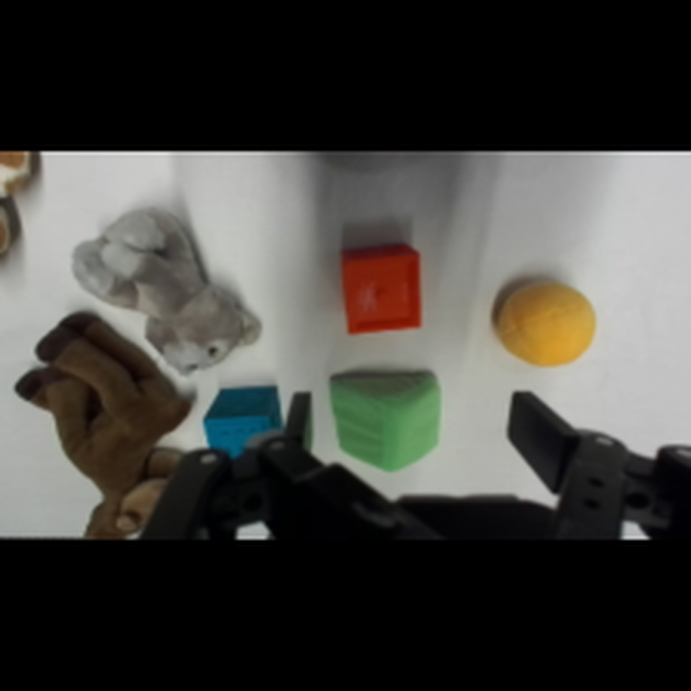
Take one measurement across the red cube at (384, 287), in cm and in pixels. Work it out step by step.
Real span ≈ 5.5 cm
Edge pixels: (343, 290), (417, 286)
Apparent span = √((417 - 343)² + (290 - 286)²) = 74 px
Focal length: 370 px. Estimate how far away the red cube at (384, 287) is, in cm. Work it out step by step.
Distance from the camera = focal length × real span / apparent span = 370 × 5.5 / 74 = 27.5 cm
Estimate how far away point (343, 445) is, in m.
0.36
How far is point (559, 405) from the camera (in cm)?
37.5
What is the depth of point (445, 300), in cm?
33.3
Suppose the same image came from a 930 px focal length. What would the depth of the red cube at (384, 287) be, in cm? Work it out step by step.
Distance from the camera = focal length × real span / apparent span = 930 × 5.5 / 74 = 69.1 cm
